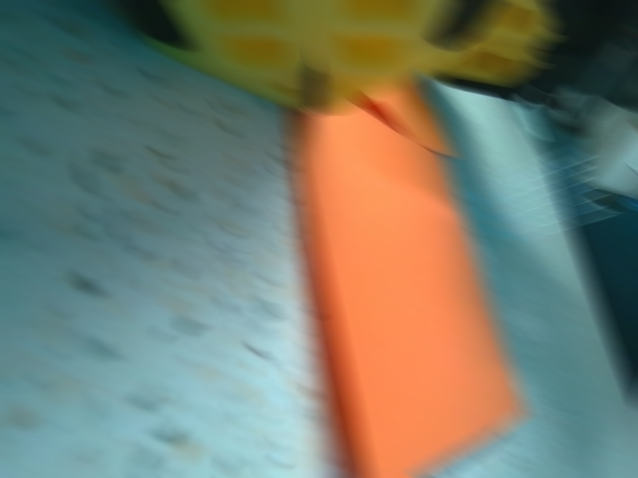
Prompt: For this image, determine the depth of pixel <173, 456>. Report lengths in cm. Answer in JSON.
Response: {"result_cm": 4.5}

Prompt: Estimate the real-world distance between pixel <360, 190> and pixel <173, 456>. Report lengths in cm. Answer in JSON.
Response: {"result_cm": 7.0}

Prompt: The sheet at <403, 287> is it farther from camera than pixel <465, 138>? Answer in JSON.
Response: {"result": false}

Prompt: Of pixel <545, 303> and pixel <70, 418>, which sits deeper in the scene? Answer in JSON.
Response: {"result": "pixel <545, 303>"}

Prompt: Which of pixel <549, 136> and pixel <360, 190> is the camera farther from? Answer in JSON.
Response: {"result": "pixel <549, 136>"}

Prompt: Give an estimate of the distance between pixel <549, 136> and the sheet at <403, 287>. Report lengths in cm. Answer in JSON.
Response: {"result_cm": 75.1}

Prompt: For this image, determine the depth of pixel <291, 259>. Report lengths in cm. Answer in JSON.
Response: {"result_cm": 7.3}

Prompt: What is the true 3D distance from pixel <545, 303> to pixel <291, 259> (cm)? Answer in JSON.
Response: {"result_cm": 24.5}

